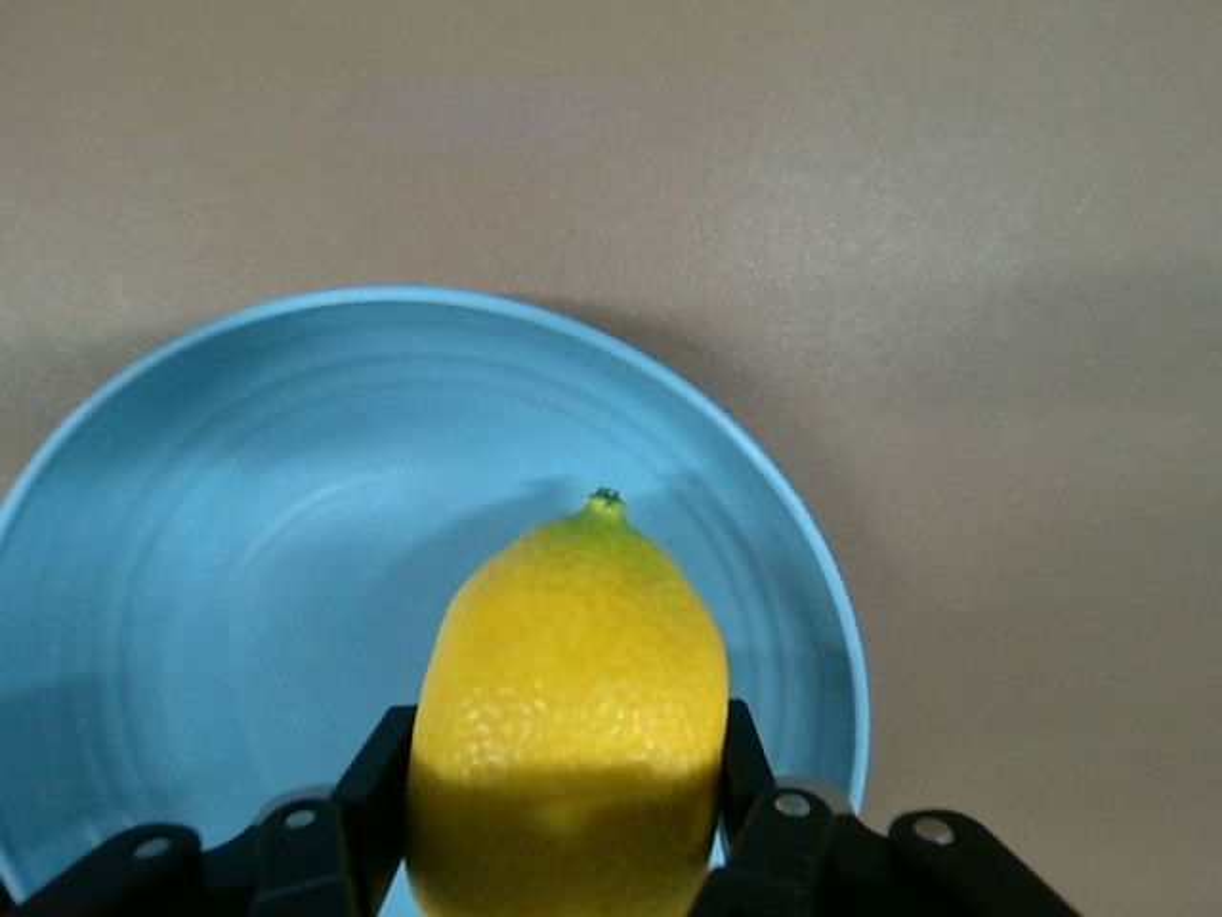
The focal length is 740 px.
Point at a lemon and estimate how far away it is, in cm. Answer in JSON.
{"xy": [569, 734], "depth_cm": 11.9}
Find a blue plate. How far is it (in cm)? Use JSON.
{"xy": [239, 543], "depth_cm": 17.5}
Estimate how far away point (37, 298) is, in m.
0.171
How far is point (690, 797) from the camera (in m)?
0.124
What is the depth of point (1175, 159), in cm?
16.7
